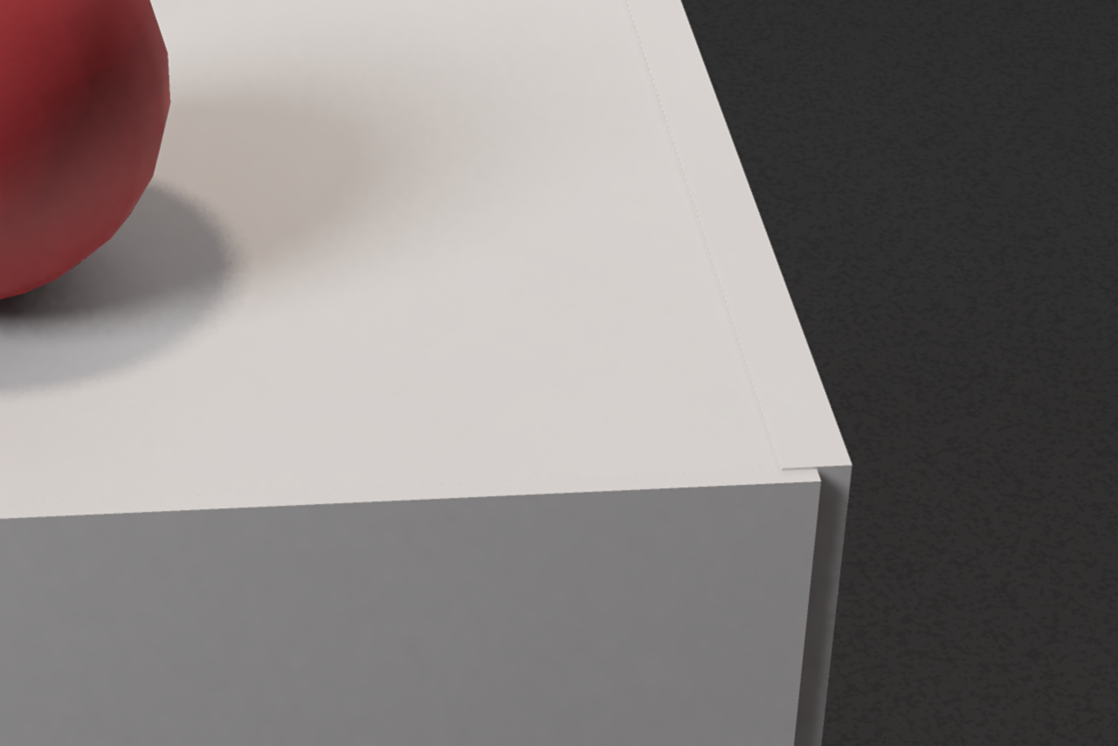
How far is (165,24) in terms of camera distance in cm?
57.8

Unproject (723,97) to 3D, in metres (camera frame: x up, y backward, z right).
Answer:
(0.182, -1.767, 0.109)

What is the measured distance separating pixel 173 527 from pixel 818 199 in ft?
4.104

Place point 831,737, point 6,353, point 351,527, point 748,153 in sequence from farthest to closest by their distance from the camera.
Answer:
point 748,153
point 831,737
point 6,353
point 351,527

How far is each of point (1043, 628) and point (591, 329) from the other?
2.838 feet

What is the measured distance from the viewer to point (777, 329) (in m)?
0.480

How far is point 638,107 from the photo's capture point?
552 millimetres

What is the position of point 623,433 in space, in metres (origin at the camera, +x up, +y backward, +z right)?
(-0.010, -0.452, 0.011)

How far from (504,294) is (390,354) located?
0.094 feet

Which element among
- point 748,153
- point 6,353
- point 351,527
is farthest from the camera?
point 748,153

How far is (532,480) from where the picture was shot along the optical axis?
43.9 centimetres

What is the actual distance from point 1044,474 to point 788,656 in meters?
0.975

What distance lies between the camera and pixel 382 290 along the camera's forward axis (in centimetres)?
48.8

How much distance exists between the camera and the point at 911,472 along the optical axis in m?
1.411

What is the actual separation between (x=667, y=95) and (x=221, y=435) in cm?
15.0

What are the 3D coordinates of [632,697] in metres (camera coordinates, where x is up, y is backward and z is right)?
(-0.056, -0.462, 0.013)

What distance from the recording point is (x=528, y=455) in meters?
0.445

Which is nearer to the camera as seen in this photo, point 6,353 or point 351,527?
point 351,527

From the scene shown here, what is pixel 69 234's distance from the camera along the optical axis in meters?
0.456

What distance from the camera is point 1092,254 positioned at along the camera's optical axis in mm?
1609

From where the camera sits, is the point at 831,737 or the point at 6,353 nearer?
the point at 6,353

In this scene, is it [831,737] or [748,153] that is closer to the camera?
[831,737]

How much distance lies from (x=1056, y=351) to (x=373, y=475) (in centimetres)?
112.1
